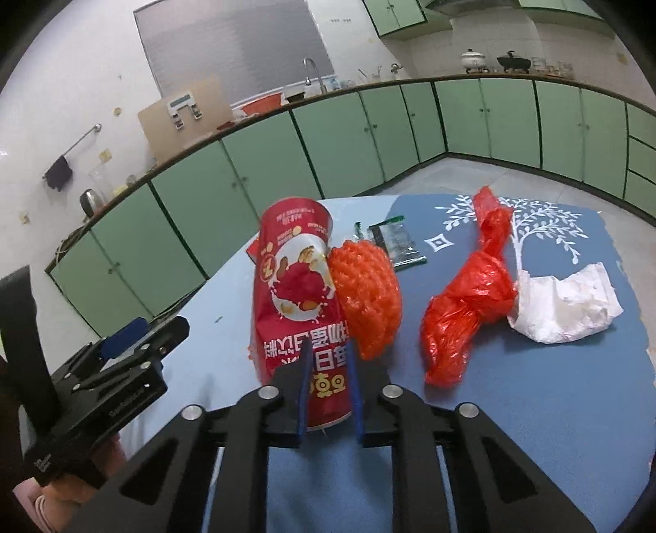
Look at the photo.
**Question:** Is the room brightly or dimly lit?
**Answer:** The room is brightly lit.

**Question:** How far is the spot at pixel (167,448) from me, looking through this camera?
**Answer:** 4.9 centimetres.

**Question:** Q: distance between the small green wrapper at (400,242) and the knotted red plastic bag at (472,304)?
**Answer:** 12.9 centimetres.

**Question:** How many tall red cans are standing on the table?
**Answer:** Just one

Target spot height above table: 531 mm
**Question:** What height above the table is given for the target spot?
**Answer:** The target spot's height above the table is given as 531 mm.

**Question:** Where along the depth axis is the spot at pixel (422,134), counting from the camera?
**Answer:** 173.7 centimetres.

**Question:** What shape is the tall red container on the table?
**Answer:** It is a cylinder.

